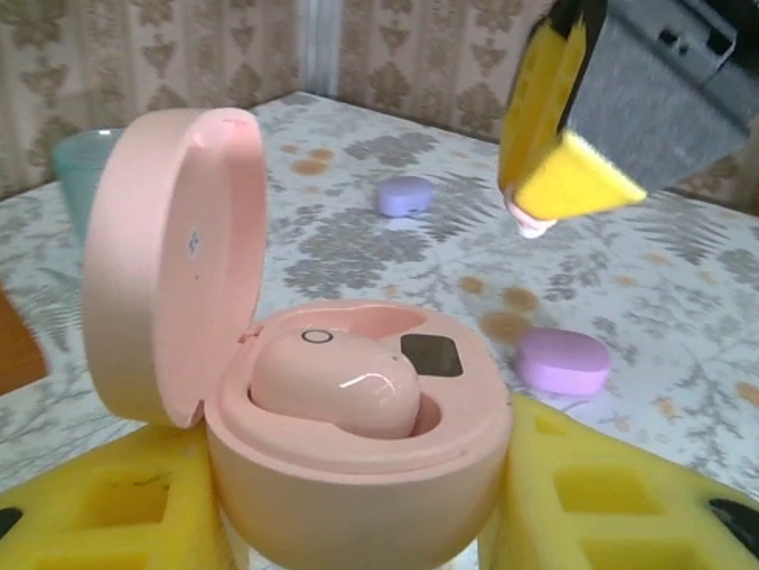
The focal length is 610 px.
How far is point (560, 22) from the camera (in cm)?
21.3
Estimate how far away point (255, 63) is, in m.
0.826
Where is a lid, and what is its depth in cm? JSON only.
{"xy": [168, 189], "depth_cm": 6.2}
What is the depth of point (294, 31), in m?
0.879
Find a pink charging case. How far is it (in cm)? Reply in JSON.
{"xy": [338, 505], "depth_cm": 6.2}
